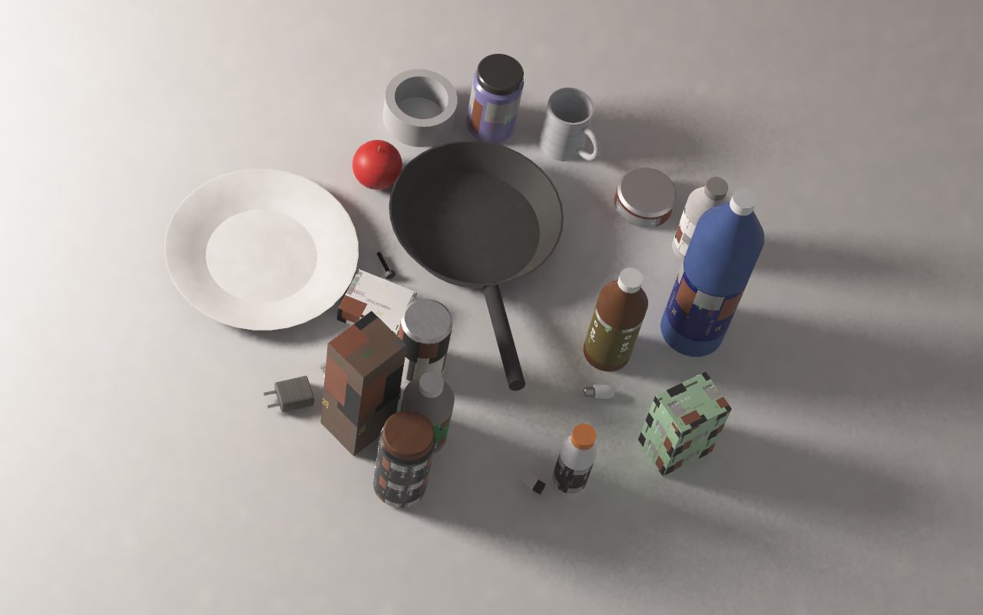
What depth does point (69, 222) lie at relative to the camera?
101.72 inches

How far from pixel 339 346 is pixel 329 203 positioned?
0.381 m

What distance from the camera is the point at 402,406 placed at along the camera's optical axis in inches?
94.77

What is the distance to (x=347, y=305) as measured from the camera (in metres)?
2.532

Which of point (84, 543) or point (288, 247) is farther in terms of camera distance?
point (288, 247)

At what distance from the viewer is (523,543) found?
241.4 centimetres

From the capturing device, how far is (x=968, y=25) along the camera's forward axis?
9.732 ft

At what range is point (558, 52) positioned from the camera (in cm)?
284.1

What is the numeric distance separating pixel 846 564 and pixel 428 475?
0.550 metres

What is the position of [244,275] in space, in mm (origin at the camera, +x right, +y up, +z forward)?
(-330, 43, 2568)

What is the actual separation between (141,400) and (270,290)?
9.18 inches

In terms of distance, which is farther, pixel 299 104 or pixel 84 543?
pixel 299 104

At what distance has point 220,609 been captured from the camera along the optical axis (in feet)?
7.612

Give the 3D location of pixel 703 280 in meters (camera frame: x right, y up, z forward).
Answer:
(0.269, 0.035, 2.442)

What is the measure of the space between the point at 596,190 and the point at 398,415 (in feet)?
1.824

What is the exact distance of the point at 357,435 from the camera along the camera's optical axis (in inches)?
94.63
